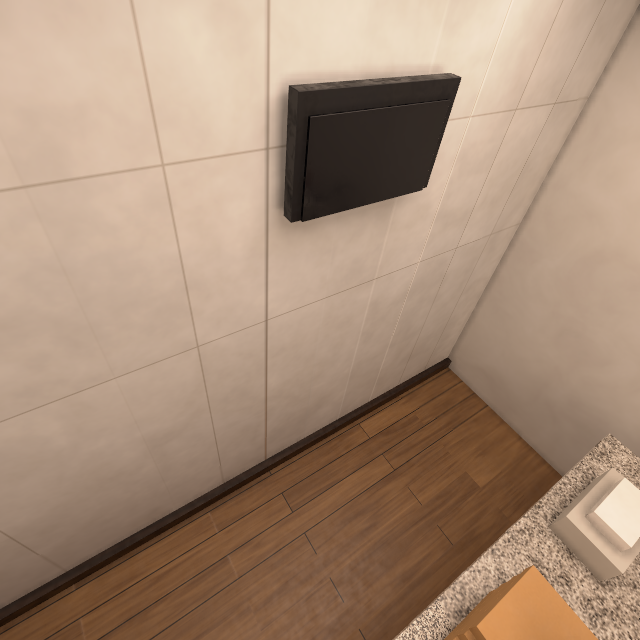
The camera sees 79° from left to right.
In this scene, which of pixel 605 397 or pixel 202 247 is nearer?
pixel 202 247

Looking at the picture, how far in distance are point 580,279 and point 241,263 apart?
200.7 centimetres

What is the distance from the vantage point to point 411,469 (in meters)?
2.743

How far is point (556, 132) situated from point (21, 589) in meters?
3.541

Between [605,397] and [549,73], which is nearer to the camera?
[549,73]

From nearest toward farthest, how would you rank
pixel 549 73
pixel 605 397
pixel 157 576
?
1. pixel 549 73
2. pixel 157 576
3. pixel 605 397

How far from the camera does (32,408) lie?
124.5 centimetres

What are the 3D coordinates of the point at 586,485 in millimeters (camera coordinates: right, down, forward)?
(1160, 720, 1678)

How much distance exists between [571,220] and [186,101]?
214.9 cm

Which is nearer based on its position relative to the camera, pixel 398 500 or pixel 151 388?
pixel 151 388

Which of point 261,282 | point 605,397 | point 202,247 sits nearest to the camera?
point 202,247

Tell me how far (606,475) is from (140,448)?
197.8 centimetres

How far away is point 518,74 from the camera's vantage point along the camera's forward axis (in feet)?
4.979

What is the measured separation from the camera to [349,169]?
121.5 cm

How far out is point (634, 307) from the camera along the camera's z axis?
206.6cm

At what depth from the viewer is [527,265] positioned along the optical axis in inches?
98.02

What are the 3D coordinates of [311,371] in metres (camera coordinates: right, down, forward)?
(-0.047, 0.287, 2.149)

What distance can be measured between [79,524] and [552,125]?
2998 mm

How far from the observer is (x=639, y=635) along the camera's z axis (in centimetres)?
131.9

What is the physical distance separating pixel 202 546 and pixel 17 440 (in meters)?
1.396

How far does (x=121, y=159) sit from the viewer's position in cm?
92.0

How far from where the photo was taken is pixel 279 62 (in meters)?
0.980

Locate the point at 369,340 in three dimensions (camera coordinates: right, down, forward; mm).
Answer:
(296, 123, 2307)
